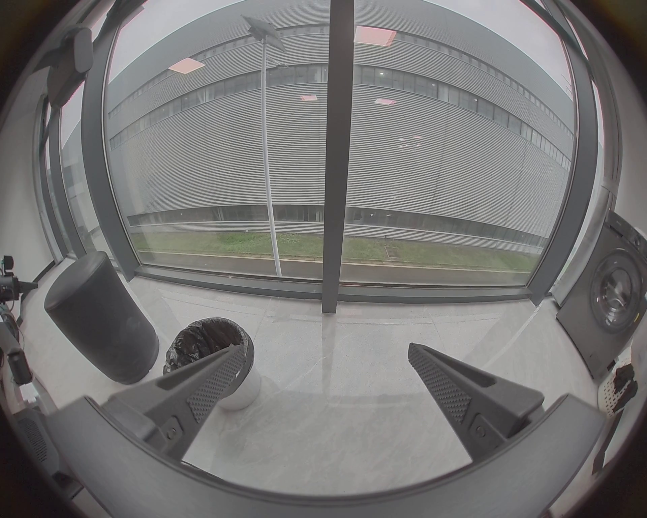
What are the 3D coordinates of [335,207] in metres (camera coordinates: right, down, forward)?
(0.039, -0.157, 0.511)

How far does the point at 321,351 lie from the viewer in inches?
24.60

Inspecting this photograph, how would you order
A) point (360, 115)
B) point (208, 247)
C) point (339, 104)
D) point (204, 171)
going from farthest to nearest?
point (208, 247) → point (204, 171) → point (360, 115) → point (339, 104)

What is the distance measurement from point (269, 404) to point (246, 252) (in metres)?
0.65

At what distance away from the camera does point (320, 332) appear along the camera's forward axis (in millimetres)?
701

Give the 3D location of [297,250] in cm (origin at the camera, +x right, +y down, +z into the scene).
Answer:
(-11.2, -4.5, 78.7)

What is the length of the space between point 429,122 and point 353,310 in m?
0.82

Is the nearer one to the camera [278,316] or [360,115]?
[360,115]

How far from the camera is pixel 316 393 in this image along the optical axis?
1.615ft

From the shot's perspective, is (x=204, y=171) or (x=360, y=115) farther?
(x=204, y=171)

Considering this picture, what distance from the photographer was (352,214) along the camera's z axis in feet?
2.22

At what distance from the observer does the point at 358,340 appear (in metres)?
0.66

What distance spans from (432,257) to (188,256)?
1316 millimetres

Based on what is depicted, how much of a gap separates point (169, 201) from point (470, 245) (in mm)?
1517

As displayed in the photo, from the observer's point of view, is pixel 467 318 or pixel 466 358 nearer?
pixel 466 358

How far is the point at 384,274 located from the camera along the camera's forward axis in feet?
2.71

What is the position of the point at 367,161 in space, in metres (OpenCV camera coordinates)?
(0.161, -0.351, 0.559)

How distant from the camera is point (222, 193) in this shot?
26.44 inches

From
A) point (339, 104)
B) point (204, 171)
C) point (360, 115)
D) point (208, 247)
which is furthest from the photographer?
point (208, 247)

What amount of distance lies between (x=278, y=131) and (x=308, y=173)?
196 millimetres

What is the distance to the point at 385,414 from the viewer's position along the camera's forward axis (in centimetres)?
42.1

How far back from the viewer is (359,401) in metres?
0.47

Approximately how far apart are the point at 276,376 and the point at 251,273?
0.53 metres
